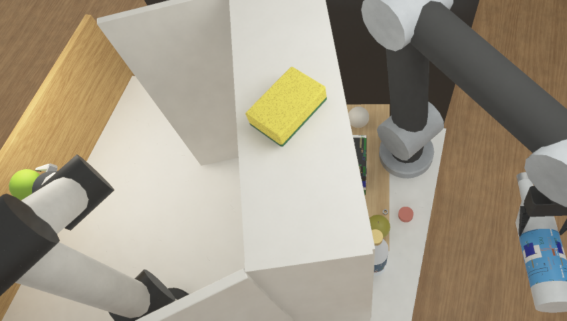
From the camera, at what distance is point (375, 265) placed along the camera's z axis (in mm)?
1027

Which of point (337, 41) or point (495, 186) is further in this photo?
point (495, 186)

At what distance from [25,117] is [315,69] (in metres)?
0.872

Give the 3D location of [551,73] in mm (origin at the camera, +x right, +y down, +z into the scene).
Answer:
(1264, -408, 2125)

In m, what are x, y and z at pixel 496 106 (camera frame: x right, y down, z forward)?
(0.349, -0.088, 0.739)

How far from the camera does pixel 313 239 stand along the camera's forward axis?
574mm

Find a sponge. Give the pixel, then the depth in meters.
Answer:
(287, 105), 0.635 meters

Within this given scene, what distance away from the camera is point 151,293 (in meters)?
0.952

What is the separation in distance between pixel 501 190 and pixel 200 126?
1379mm

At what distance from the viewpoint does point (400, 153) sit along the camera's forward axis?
1116 mm

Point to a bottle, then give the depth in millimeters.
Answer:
(543, 257), 904 millimeters

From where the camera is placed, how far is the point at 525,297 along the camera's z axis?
5.622ft

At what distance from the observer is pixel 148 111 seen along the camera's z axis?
1.473 meters

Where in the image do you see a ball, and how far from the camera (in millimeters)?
[358,117], 1267 millimeters

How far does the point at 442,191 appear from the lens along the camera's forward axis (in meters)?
1.953

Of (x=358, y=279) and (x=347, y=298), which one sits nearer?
(x=358, y=279)

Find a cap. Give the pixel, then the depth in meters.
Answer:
(406, 214), 1.161 meters

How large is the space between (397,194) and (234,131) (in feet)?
1.535

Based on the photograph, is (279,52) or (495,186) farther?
(495,186)

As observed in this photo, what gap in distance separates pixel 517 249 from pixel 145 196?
4.714ft

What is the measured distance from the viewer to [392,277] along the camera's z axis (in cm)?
111.1
